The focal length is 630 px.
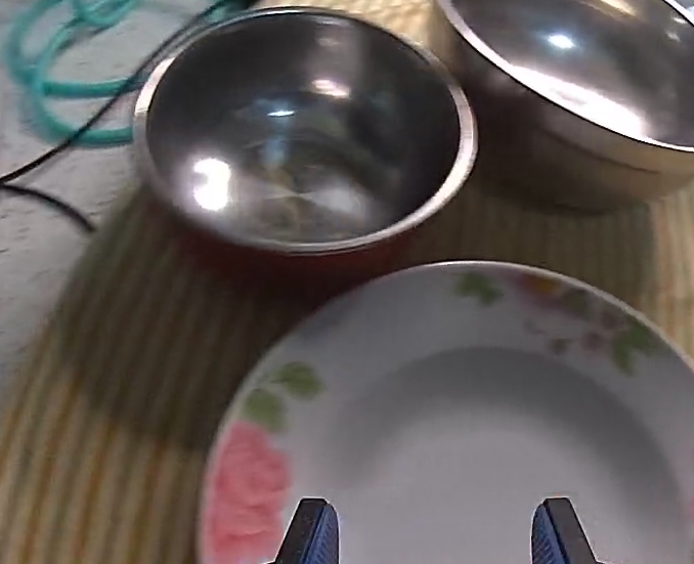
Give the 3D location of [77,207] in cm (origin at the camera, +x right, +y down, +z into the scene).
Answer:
(-12.6, -3.7, 27.3)

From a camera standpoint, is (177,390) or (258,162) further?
(258,162)

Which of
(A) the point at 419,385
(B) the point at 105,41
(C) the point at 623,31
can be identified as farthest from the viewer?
(B) the point at 105,41

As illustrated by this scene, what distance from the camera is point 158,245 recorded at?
9.06 inches

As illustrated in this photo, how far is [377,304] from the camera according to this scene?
0.629ft

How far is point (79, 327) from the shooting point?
208 millimetres

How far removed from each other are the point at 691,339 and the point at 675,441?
7.1 cm

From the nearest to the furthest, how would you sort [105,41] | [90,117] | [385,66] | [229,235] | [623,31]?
[229,235] < [385,66] < [623,31] < [90,117] < [105,41]

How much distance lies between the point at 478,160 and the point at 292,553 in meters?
0.21

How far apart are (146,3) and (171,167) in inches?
8.91

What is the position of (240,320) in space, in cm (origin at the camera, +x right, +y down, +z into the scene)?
(-3.8, 1.3, 21.8)

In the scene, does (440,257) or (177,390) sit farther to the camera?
(440,257)

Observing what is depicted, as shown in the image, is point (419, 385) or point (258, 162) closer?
point (419, 385)

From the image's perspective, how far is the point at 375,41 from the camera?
0.23m

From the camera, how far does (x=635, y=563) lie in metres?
0.18

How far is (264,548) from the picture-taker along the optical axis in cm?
15.7

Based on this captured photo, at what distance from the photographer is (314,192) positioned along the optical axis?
229mm

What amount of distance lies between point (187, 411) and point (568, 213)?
7.01 inches

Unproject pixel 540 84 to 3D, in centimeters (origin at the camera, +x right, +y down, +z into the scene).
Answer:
(8.7, -9.3, 27.2)

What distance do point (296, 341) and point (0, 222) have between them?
0.18 m

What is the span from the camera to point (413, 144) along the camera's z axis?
0.731ft

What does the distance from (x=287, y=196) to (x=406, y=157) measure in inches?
1.78

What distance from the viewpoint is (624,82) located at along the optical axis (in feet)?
0.88
